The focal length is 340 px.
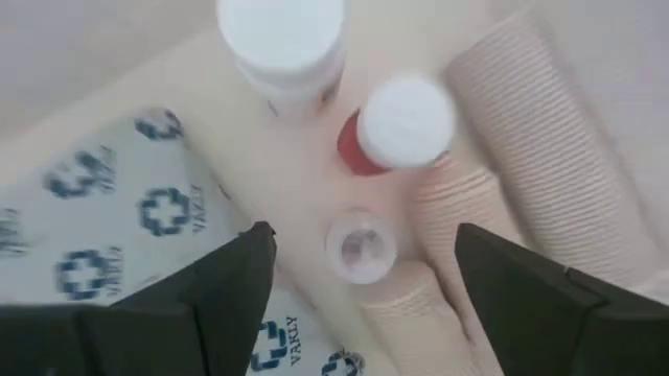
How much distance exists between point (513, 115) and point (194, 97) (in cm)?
17.8

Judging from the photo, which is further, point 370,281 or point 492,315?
point 370,281

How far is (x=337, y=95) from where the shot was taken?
7.82 inches

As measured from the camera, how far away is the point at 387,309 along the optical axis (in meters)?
0.166

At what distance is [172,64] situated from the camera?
0.197 m

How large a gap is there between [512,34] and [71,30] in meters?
0.251

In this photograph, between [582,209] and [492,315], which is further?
[582,209]

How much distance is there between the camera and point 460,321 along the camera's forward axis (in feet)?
0.560

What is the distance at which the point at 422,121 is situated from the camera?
118 millimetres

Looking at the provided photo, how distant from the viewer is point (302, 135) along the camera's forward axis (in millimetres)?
205

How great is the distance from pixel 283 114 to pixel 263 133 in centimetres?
2.4

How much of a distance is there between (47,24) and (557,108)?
293 mm

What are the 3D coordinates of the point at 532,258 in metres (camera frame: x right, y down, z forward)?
(0.049, 0.017, 0.083)

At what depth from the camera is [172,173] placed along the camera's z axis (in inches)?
6.91

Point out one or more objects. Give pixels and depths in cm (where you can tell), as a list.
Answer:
- red bottle (401, 124): 11.8 cm
- small clear vial (362, 245)

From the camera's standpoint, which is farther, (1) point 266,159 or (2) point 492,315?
(1) point 266,159

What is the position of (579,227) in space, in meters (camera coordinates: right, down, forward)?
(0.127, 0.021, 0.174)

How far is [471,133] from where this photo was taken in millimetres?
202
